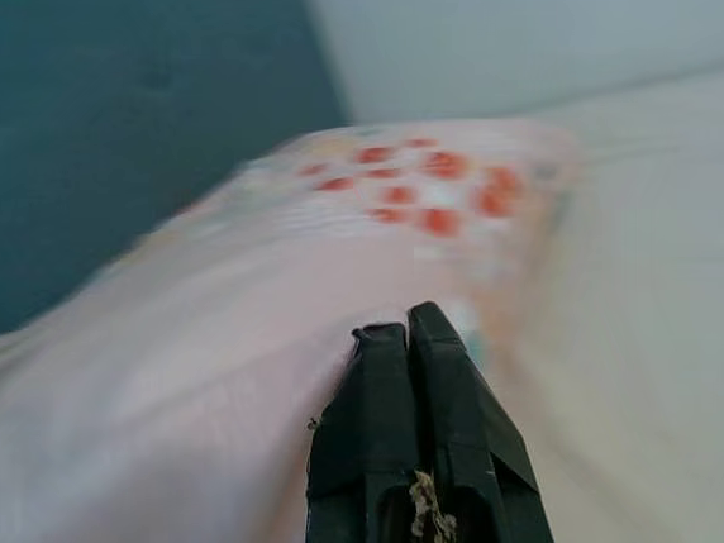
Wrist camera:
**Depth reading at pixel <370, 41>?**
~86.0 centimetres.

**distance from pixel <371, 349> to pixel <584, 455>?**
~24.3 centimetres.

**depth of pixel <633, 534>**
~23.4 centimetres.

